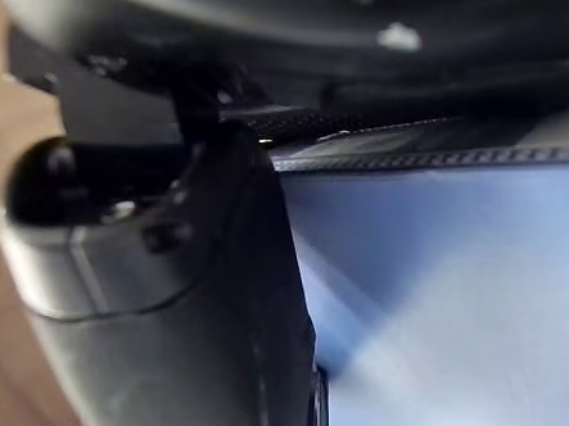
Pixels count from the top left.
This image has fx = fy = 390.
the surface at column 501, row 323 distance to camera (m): 0.07
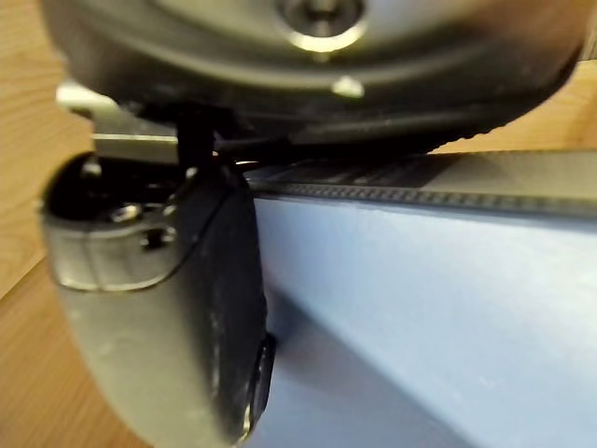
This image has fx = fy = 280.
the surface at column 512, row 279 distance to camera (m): 0.04
